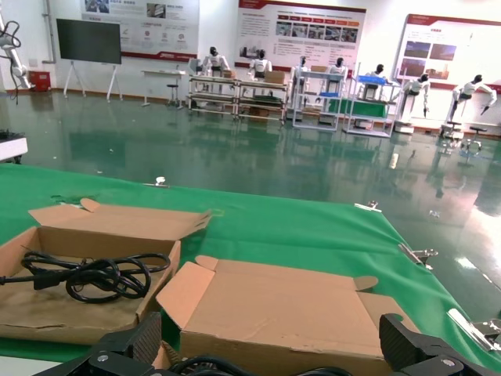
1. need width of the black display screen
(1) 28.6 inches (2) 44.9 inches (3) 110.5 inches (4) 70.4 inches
1
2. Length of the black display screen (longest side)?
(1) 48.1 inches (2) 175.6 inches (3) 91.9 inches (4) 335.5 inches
1
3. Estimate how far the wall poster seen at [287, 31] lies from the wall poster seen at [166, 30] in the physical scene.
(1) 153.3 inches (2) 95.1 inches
2
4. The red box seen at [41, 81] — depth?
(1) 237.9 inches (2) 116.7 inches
1
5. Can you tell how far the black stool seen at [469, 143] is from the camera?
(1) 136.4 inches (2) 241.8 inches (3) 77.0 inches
2
